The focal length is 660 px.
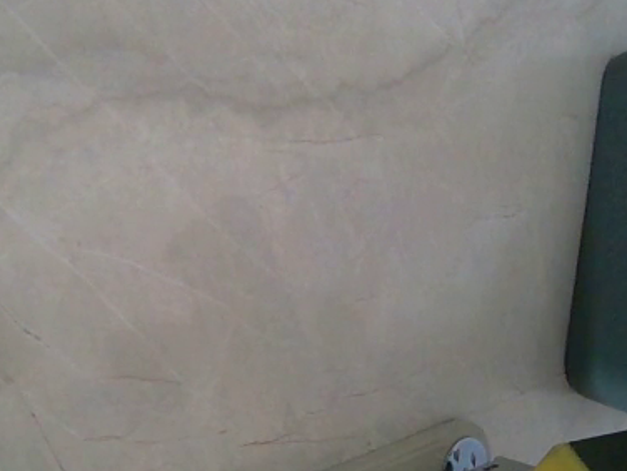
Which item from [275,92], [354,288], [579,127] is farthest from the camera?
[579,127]

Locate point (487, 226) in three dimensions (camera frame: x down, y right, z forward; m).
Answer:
(-0.003, 0.071, 0.284)

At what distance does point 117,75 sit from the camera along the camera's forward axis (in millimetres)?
172

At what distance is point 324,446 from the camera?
0.225 meters

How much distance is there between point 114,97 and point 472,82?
0.513 ft

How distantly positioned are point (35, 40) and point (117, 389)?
93mm

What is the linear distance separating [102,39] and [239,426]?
0.393ft

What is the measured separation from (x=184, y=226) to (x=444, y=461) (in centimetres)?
14.6

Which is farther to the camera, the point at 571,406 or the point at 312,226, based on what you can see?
the point at 571,406

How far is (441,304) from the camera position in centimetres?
26.5

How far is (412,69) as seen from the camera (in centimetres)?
25.1

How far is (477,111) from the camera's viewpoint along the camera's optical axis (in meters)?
0.277

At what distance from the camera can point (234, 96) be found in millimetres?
197

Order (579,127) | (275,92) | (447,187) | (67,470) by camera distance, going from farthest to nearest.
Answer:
(579,127), (447,187), (275,92), (67,470)

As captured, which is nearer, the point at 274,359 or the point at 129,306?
the point at 129,306

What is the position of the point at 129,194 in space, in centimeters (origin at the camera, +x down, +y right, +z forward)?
(-1.1, -5.0, 17.5)

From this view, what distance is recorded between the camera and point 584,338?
12.76 inches

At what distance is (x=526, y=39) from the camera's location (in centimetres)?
29.9

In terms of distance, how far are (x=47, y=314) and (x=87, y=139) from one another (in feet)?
0.153

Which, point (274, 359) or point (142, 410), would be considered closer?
point (142, 410)

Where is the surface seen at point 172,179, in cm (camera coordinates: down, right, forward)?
(-1.6, -4.0, 18.4)

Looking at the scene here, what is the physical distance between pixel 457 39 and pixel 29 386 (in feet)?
0.666

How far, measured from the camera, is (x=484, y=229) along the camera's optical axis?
283 millimetres
